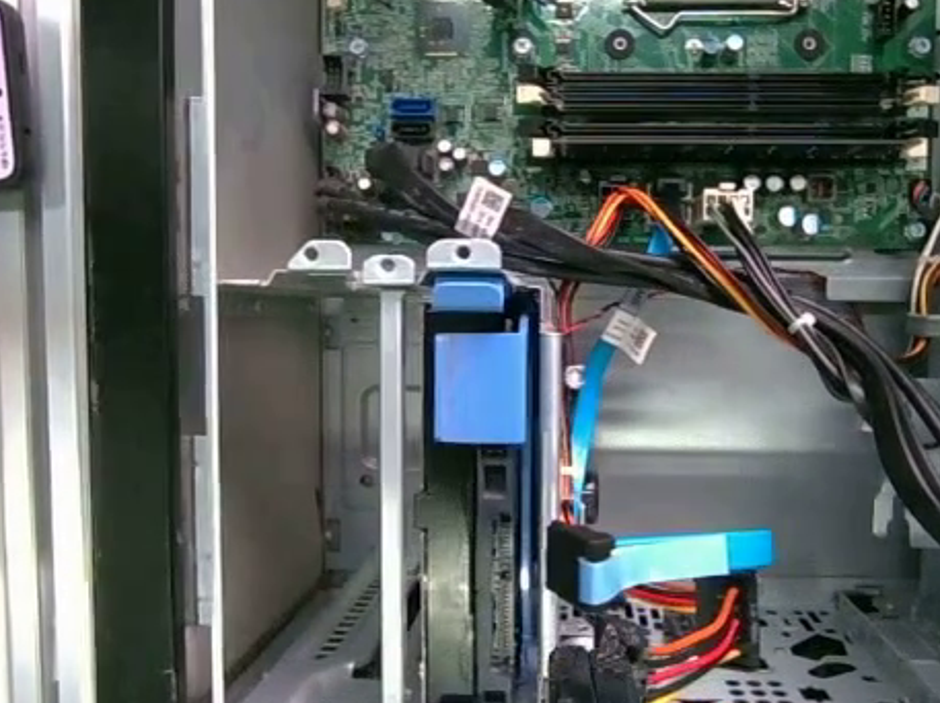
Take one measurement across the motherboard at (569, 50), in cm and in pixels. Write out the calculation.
True span ≈ 24.2 cm
Edges: (322, 48), (933, 54)
Apparent span = √((933 − 322)² + (54 − 48)²) = 611 px
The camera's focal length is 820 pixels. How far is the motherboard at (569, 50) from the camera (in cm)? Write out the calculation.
Distance from the camera = focal length × true span / apparent span = 820 × 24.2 / 611 = 32.5 cm
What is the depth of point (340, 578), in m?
0.35
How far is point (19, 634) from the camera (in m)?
0.37
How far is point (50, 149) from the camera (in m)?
0.35
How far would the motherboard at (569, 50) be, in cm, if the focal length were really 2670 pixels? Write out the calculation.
Distance from the camera = focal length × true span / apparent span = 2670 × 24.2 / 611 = 105.8 cm
